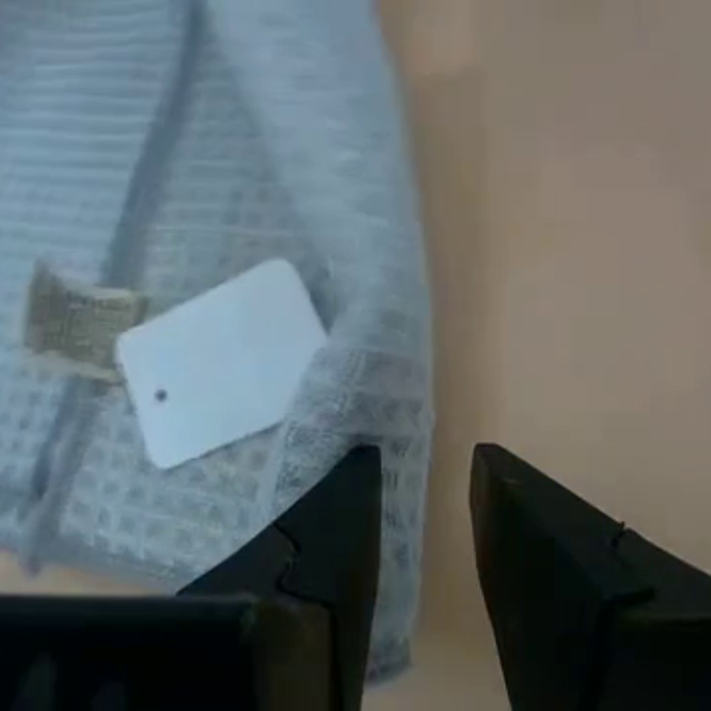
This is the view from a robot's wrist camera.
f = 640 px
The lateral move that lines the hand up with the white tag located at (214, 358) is 4.8 cm to the left.
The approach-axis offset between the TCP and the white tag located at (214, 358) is 5.0 cm.
